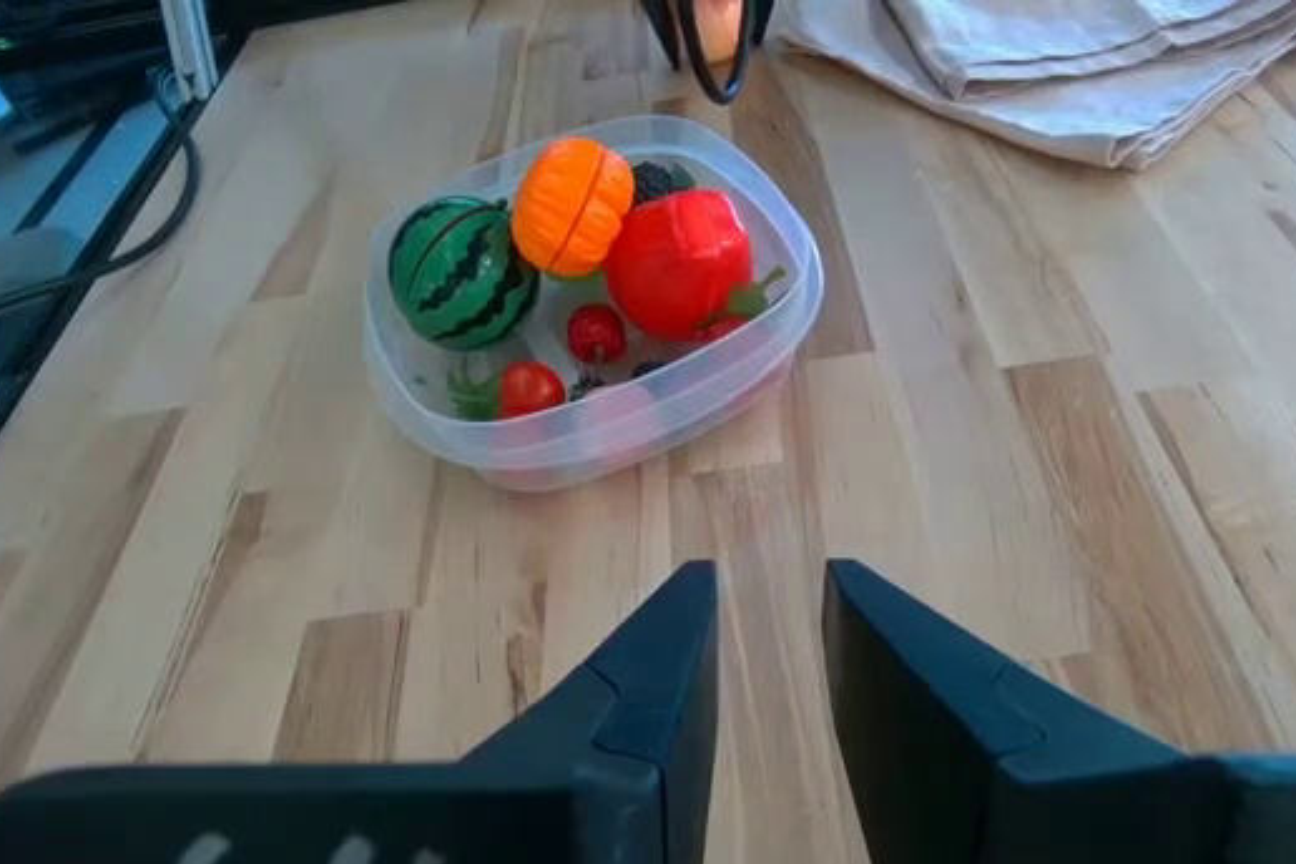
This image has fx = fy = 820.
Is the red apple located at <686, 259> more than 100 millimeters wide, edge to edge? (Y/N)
N
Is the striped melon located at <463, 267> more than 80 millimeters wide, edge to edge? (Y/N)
N
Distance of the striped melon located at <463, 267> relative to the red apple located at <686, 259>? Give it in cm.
8.3 centimeters or so.
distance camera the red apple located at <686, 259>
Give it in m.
Looks like 0.292 meters.
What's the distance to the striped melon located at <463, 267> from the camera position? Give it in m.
0.300 meters, roughly.
